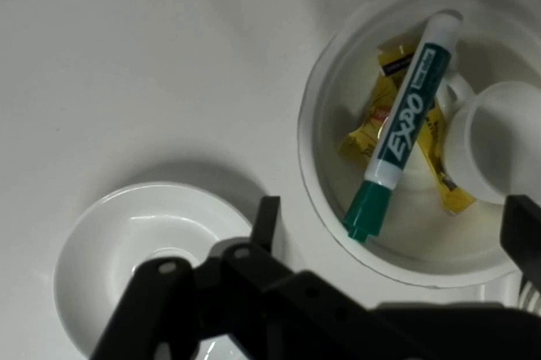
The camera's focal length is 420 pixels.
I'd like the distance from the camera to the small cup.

It's roughly 20.3 cm from the lens.

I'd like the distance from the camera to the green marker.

It's roughly 18.9 cm from the lens.

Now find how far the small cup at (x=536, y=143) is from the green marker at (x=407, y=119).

~6.8 cm

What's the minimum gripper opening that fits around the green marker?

Around 1.6 cm across.

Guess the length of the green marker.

Best guess, 11.7 cm.

